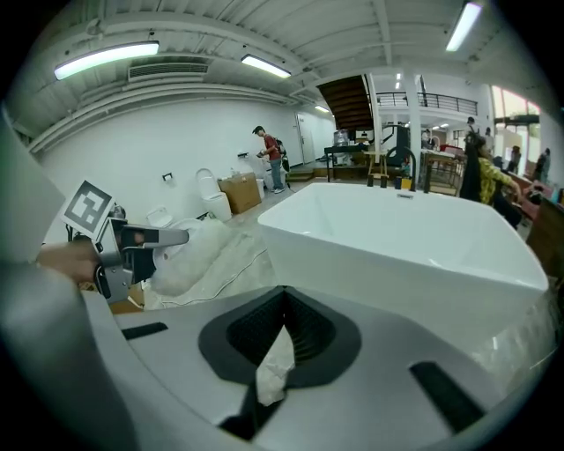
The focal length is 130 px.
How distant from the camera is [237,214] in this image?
2394 mm

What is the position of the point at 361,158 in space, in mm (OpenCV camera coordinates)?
(1894, -1561, 2760)

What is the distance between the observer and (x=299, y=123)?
4.30 meters

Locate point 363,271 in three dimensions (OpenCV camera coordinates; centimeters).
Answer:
(28.1, 17.2, 41.0)

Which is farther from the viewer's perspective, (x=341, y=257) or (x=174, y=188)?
(x=174, y=188)

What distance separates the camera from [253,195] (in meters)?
2.51

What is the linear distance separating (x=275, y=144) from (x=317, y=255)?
291.4 cm

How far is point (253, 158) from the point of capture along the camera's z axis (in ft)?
10.56

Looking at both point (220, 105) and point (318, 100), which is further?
point (318, 100)

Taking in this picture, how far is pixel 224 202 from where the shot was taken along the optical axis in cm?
214.3

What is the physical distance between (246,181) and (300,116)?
403.1 cm

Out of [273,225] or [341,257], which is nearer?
[341,257]

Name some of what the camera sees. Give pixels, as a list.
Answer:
- small crumpled white scrap (275, 365)

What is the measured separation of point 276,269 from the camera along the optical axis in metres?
0.83

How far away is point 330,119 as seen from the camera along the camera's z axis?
580.0 centimetres

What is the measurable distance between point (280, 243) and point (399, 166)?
3.49 meters

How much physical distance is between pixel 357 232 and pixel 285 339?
894mm

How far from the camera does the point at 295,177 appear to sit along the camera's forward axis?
377.9 cm
